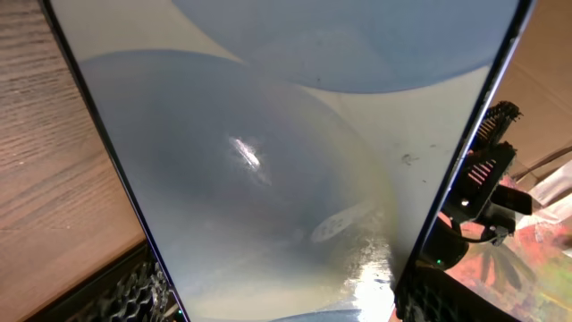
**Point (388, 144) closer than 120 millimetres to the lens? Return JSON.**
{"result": true}

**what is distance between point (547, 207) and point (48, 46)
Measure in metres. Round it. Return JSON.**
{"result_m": 1.10}

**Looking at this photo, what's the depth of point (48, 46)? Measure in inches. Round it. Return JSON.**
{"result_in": 4}

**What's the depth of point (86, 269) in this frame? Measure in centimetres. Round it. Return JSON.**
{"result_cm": 27}

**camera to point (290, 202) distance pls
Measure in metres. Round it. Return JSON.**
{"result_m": 0.07}

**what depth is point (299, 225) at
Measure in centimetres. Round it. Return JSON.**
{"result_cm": 8}

